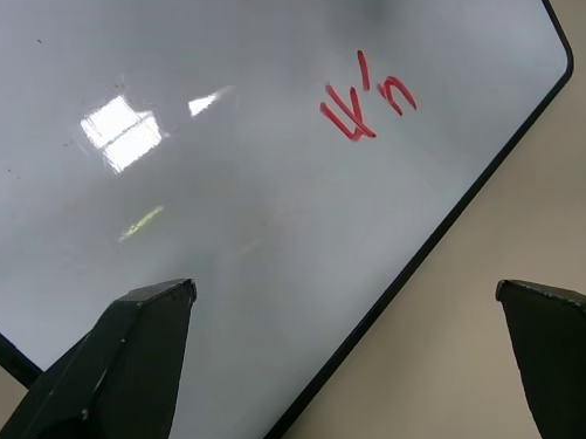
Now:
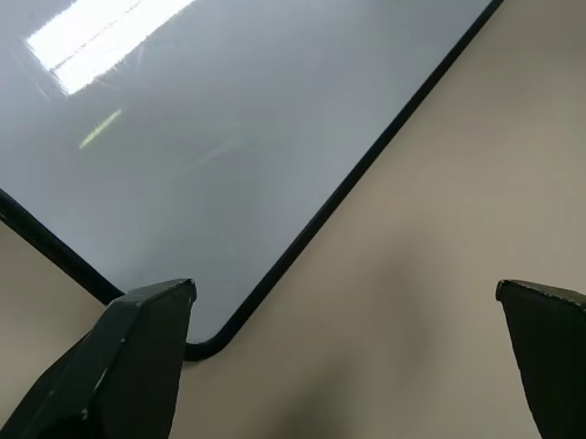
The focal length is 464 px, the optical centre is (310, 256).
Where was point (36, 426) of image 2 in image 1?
on the gripper
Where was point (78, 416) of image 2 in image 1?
on the gripper
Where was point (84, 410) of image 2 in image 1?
on the gripper
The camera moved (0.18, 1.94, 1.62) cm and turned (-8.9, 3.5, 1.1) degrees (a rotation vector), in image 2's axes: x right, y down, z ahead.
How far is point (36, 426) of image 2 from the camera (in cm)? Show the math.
Same point in image 1: it moves with the camera, so can't triangulate
Depth ≈ 5.5 cm
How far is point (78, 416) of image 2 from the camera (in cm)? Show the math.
Same point in image 1: it moves with the camera, so can't triangulate
Depth ≈ 5.7 cm
